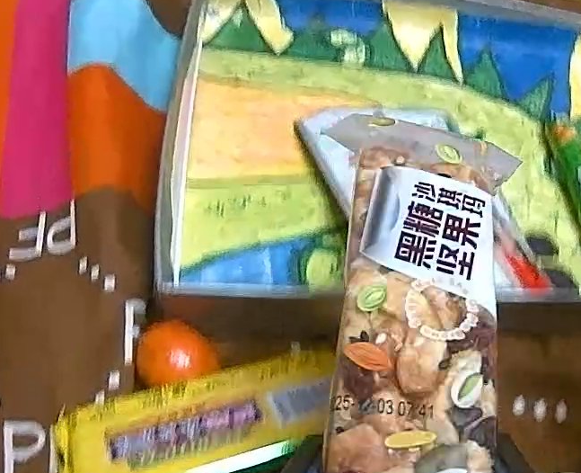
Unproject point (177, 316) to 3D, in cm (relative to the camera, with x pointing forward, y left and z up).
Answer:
(25.8, 4.5, -3.0)

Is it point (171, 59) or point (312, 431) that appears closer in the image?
point (312, 431)

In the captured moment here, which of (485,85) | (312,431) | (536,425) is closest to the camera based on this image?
(312,431)

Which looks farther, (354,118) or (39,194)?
(354,118)

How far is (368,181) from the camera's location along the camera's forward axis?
0.162 meters

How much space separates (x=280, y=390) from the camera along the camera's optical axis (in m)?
0.224

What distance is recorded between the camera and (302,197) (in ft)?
1.085

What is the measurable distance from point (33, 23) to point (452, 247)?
31.2 centimetres

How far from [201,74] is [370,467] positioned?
308 mm

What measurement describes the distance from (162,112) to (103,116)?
0.144ft

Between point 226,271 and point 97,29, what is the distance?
0.154m

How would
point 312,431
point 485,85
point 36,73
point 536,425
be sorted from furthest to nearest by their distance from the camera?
point 485,85, point 36,73, point 536,425, point 312,431

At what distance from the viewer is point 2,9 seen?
363mm

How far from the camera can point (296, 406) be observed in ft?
0.709

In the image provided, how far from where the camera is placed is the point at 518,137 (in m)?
0.385

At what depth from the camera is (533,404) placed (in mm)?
259

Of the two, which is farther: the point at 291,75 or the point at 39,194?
the point at 291,75

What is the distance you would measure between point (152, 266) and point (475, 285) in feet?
0.540

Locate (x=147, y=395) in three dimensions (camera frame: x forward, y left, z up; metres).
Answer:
(0.227, 0.052, -0.055)

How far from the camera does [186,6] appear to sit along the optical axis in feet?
1.353

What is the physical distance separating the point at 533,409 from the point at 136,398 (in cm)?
15.9

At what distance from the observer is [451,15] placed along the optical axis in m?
0.440

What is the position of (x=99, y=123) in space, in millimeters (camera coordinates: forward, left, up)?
(307, 92, 54)
